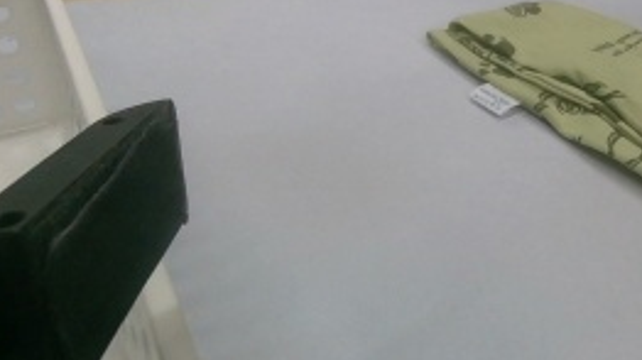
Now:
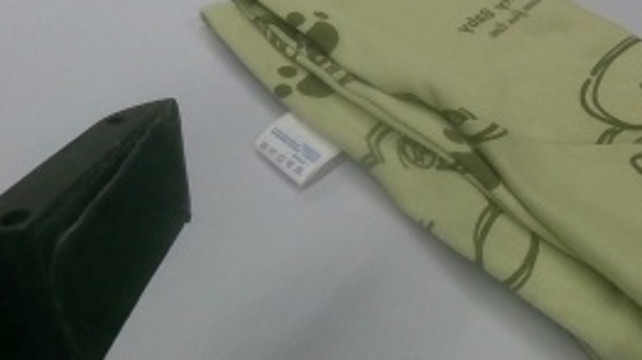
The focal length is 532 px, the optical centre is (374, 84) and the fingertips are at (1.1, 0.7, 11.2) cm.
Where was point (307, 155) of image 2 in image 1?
[502, 102]
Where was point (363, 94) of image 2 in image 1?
[535, 75]
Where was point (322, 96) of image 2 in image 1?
[507, 77]
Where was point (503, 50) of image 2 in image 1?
[621, 61]
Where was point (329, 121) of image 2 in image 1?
[514, 88]
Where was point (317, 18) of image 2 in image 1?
[501, 39]
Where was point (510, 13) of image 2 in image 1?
[625, 45]
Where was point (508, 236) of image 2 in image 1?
[628, 145]
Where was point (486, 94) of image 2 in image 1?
[612, 81]
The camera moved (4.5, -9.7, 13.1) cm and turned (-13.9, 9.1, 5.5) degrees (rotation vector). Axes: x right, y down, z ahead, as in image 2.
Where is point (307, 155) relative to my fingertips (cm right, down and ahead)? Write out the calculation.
Same point in image 1: (502, 102)
Lens distortion: small
Corrected for the turn = (502, 102) rotated by (13.9, -9.1, -5.5) degrees = (412, -36)
Parallax in y = -36 - 155 = -191 px
Pixels from centre = -36 - 84 = -120 px
Depth = (focal length × move down - pixels from centre × move ahead) / parallax = (532 × (-9.7) - (-120) × 13.1) / (-191) = (-5160.4 - (-1572)) / (-191) = -3588.4 / (-191) = 18.8 cm
Right of the camera = (x - centre x) × depth / focal length = (307 - 374) × 18.8 / 532 = -2.4 cm
Down from the camera = (y - centre y) × depth / focal length = (155 - 84) × 18.8 / 532 = 2.5 cm
From the fingertips = (right, down, depth) - fingertips = (-2.4, 2.5, 18.8) - (1.1, 0.7, 11.2) = (-3.5, 1.8, 7.6) cm
Between the fingers? no
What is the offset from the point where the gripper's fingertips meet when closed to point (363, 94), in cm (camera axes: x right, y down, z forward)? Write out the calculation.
Same point in image 1: (535, 75)
Lens distortion: small
Corrected for the turn = (535, 75) rotated by (13.9, -9.1, -5.5) degrees = (442, -66)
Parallax in y = -66 - 94 = -160 px
Pixels from centre = -66 - 84 = -150 px
Depth = (focal length × move down - pixels from centre × move ahead) / parallax = (532 × (-9.7) - (-150) × 13.1) / (-160) = (-5160.4 - (-1965)) / (-160) = -3195.4 / (-160) = 20.0 cm
Right of the camera = (x - centre x) × depth / focal length = (363 - 374) × 20.0 / 532 = -0.4 cm
Down from the camera = (y - centre y) × depth / focal length = (94 - 84) × 20.0 / 532 = 0.4 cm
From the fingertips = (right, down, depth) - fingertips = (-0.4, 0.4, 20.0) - (1.1, 0.7, 11.2) = (-1.5, -0.3, 8.8) cm
Between the fingers? no
